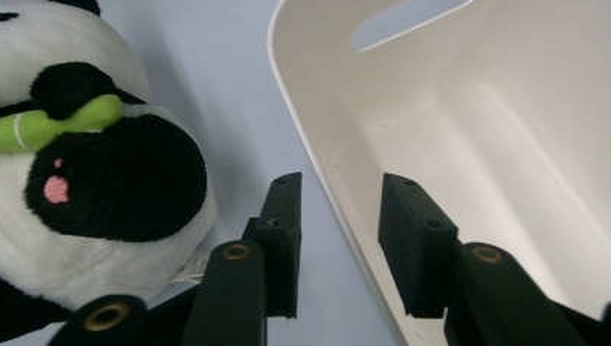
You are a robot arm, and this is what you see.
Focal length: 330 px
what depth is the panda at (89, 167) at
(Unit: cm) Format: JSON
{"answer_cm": 12.8}
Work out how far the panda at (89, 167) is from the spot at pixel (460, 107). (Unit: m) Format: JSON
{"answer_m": 0.245}
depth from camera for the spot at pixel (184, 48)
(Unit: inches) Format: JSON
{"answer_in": 11.9}
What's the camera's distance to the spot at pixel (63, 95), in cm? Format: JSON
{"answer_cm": 15.8}
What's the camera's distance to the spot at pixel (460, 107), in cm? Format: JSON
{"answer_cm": 25.2}
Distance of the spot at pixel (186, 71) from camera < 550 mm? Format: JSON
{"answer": true}
